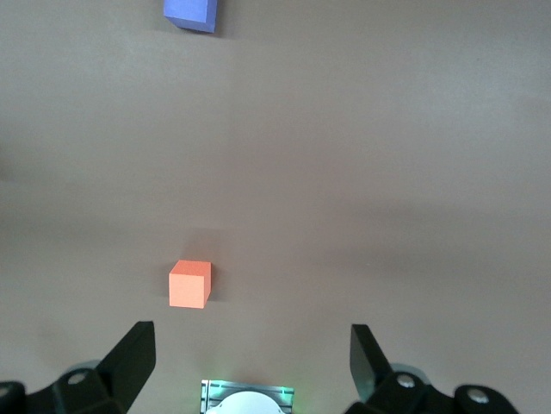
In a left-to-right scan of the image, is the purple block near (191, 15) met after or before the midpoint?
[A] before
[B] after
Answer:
A
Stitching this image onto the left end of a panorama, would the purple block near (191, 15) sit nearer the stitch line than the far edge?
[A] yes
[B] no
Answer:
B
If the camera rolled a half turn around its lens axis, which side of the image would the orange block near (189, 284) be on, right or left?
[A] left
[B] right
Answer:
B
